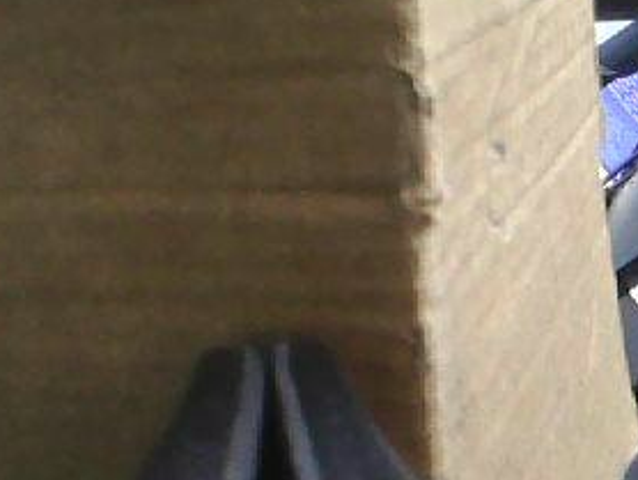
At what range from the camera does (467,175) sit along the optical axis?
125 millimetres

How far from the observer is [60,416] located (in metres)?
0.13

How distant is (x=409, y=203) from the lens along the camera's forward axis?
0.368ft

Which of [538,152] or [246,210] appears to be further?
[538,152]

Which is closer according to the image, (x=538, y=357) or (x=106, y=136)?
(x=106, y=136)

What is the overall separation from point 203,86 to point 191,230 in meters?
0.02

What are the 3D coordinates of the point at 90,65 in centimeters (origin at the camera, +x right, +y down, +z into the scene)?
(-2.4, -1.8, 11.5)

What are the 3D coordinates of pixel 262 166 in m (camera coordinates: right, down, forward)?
(-0.006, -0.007, 0.114)

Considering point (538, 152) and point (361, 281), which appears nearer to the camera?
point (361, 281)

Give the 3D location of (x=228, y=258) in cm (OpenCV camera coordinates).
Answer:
(-0.9, 0.2, 11.8)

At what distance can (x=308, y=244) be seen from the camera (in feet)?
0.38

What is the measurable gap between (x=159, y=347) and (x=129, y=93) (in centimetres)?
2.8

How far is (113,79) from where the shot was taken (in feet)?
0.38

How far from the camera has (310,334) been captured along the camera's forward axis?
118 mm

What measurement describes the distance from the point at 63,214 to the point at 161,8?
1.01 inches

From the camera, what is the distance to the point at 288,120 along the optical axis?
0.11m

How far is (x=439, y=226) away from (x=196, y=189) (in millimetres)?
25

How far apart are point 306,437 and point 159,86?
0.04 meters

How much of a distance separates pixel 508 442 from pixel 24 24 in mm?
77

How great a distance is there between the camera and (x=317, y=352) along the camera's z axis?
0.11 m

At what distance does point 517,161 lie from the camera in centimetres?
14.7
